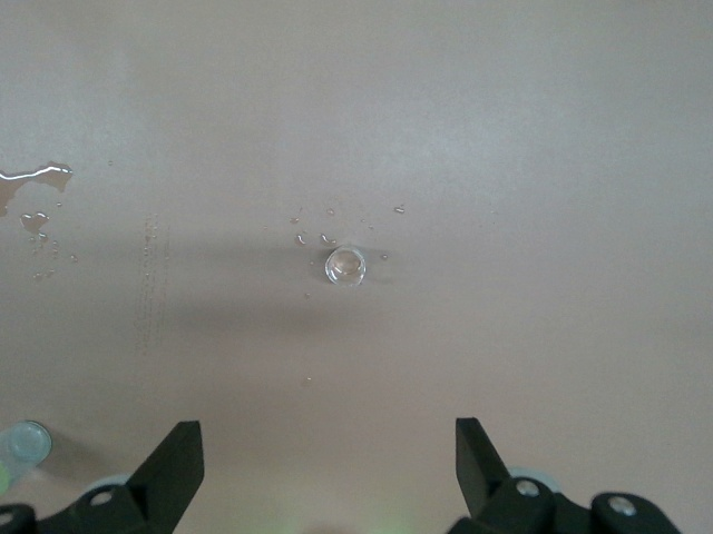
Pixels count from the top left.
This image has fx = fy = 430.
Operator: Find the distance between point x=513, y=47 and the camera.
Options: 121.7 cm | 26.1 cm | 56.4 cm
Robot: 56.4 cm
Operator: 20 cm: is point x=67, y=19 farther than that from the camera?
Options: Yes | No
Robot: Yes
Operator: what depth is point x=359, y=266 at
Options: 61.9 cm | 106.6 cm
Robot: 61.9 cm
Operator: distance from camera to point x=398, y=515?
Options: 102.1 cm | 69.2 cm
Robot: 69.2 cm
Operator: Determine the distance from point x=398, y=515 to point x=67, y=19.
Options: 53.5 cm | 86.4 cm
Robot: 86.4 cm
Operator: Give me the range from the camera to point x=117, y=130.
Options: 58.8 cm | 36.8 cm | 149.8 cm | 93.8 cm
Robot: 58.8 cm
